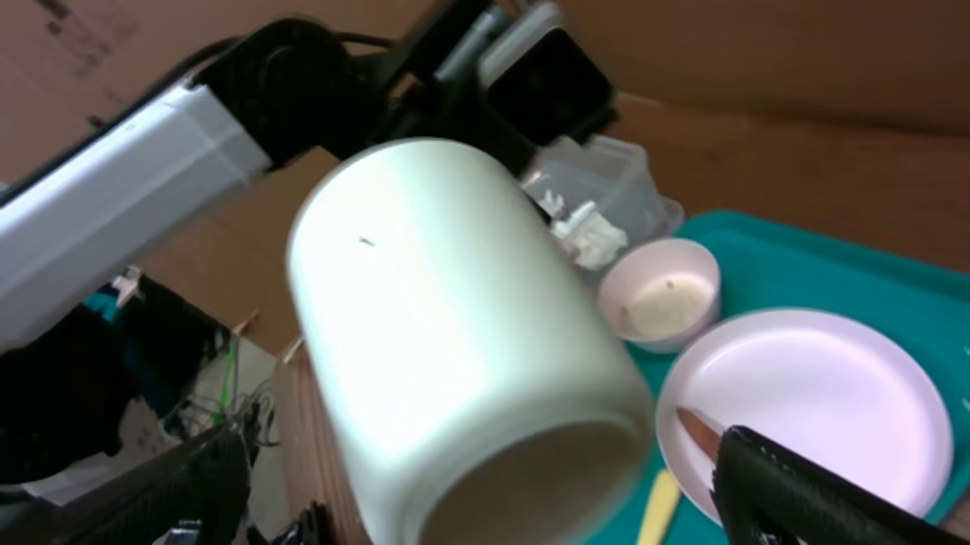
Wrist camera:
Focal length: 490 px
If the photo were rotated a quarter turn counterclockwise, would the plate at pixel <793, 373> end up nearer the bottom or top? top
If this photo were mirrored left to right, would the part of the plate at pixel <793, 373> end up on the left half? yes
